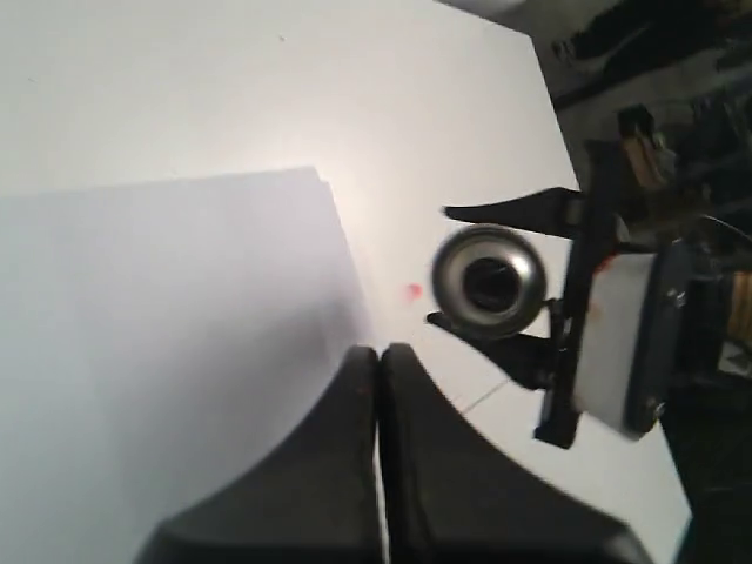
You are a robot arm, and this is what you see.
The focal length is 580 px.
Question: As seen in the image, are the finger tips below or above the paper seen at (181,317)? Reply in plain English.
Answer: In the image, the finger tips are below the paper seen at (181,317).

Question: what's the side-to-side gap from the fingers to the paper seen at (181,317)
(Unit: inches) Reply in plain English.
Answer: The lateral move that lines the hand up with the paper seen at (181,317) is 4.2 inches to the left.

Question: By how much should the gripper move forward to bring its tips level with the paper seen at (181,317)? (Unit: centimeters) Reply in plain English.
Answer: In the pointing direction, the distance still to close between the jaws and the paper seen at (181,317) is 18.6 centimeters.

